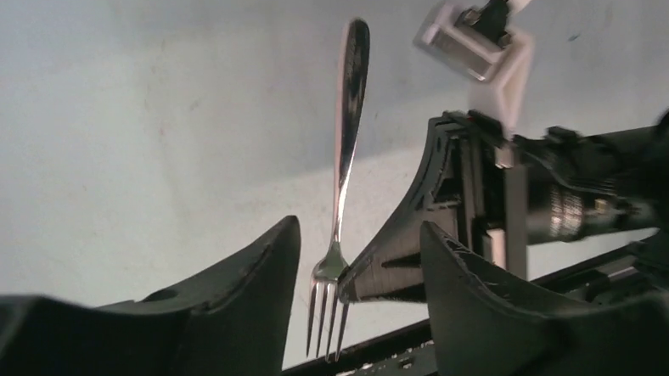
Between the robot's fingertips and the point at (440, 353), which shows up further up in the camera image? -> the robot's fingertips
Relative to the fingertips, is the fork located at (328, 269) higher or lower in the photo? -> lower
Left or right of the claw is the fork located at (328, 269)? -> left
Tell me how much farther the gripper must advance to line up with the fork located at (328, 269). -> 2.5 centimetres
